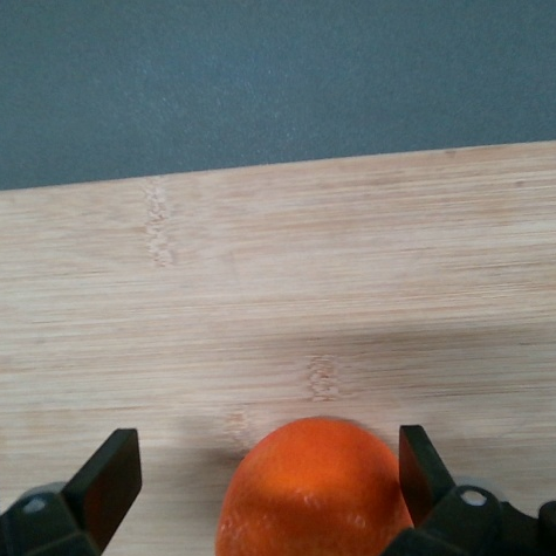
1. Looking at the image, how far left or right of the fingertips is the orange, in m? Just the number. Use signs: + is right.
+0.015
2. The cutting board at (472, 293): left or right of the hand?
right
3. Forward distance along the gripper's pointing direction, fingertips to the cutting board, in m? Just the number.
0.009
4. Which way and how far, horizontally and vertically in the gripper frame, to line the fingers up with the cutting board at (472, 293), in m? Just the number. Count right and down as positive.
+0.074, -0.059
